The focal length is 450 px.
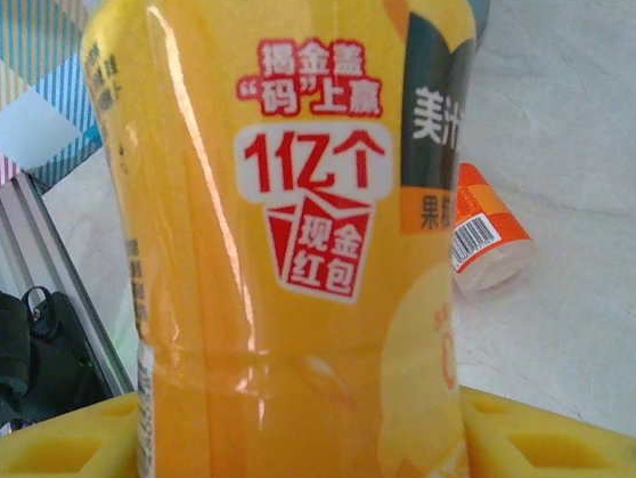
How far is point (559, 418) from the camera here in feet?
0.248

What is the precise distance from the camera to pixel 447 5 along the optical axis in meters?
0.063

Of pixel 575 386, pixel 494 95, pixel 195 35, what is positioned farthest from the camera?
pixel 494 95

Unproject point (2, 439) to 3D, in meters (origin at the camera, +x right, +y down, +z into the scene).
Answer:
(-0.048, 0.031, 0.066)

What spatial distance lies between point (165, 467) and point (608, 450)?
63 millimetres

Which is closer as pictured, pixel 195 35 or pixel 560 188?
pixel 195 35

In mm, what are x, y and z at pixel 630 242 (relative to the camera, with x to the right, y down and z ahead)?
(229, 3, 336)

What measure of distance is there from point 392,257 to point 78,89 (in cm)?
60.8

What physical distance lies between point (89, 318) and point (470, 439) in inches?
17.50

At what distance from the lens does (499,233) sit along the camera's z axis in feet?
0.983

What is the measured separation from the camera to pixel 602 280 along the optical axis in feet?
1.082

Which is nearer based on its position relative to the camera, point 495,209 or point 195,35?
point 195,35

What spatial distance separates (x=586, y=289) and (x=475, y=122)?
174 millimetres

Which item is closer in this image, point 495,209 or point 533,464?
point 533,464

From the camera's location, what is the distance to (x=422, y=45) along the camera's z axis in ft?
0.199

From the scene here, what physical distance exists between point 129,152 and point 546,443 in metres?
0.076

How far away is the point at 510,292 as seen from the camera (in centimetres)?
34.2

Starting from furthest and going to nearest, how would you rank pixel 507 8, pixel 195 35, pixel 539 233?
pixel 507 8, pixel 539 233, pixel 195 35

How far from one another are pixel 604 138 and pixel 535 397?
0.221 m

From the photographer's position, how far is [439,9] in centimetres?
6.2

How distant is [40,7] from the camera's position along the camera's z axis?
467 mm

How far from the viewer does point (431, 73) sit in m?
0.062

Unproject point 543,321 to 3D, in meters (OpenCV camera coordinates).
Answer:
(0.161, 0.059, 0.328)
